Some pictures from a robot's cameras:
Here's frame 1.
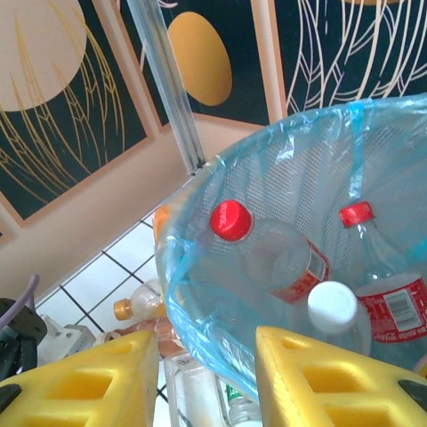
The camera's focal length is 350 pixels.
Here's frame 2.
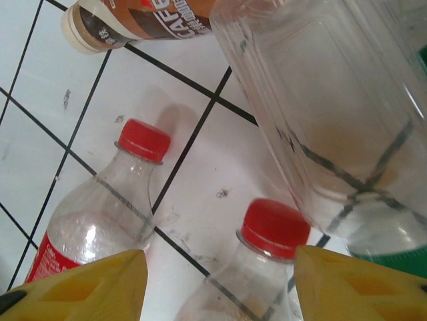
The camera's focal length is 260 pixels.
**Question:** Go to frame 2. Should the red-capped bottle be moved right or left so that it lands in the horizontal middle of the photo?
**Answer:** Right

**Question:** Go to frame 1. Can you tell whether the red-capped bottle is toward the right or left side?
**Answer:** Right

